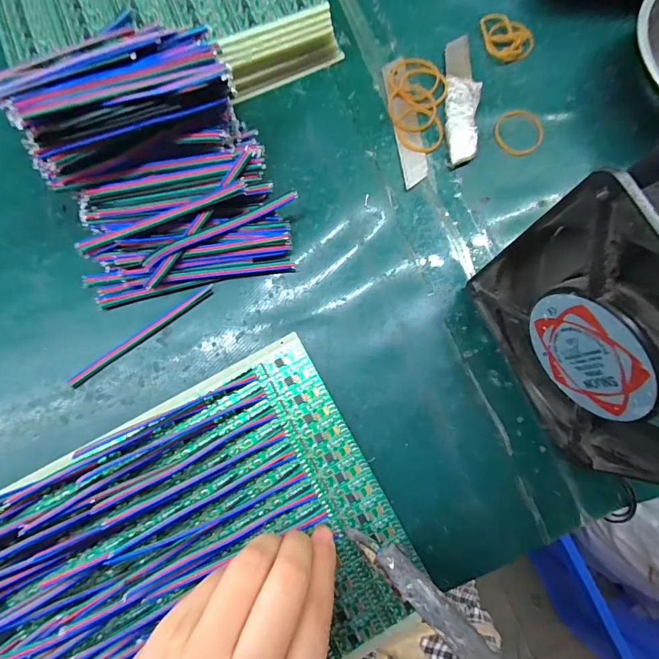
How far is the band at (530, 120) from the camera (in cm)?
25.7
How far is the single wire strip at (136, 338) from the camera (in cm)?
22.7
